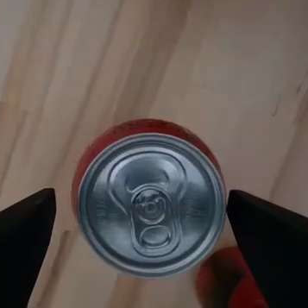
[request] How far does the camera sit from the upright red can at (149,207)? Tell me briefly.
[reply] Maybe 0.103 m.
